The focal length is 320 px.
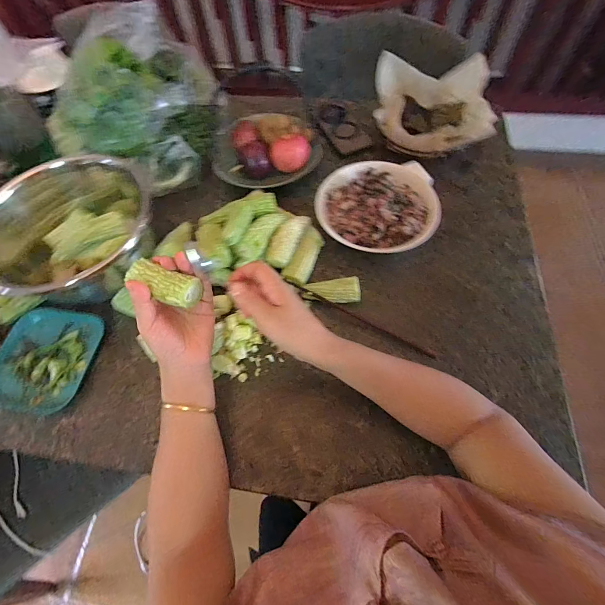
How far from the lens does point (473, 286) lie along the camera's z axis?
0.495 m

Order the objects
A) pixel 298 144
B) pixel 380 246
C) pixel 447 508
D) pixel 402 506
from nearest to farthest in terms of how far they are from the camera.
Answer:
pixel 447 508
pixel 402 506
pixel 380 246
pixel 298 144

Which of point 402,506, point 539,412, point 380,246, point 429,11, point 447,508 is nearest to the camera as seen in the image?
point 447,508

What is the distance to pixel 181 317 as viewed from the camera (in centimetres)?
38.9

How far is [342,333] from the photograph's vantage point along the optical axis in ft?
1.559

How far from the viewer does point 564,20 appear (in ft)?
4.104

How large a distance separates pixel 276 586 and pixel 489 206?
2.031 feet

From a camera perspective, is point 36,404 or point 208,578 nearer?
point 208,578

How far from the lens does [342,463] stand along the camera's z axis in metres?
0.396

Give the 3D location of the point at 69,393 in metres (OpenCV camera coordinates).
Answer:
(-0.327, 0.128, 0.449)

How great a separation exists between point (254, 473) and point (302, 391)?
0.383 ft

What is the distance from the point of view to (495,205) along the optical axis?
1.852 ft

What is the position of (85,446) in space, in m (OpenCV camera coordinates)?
(-0.286, 0.189, 0.422)

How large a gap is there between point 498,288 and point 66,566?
133.2cm

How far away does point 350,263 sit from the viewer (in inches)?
20.92

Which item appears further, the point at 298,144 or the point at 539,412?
the point at 298,144

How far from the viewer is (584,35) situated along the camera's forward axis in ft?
3.964

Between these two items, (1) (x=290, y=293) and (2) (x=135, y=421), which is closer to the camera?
(1) (x=290, y=293)

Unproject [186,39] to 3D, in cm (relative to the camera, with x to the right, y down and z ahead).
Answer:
(-48.8, -111.0, 135.1)

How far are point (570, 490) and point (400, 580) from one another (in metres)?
0.152

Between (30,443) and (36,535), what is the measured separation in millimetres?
407

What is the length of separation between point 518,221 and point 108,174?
67.2 centimetres

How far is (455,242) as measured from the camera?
0.550 m
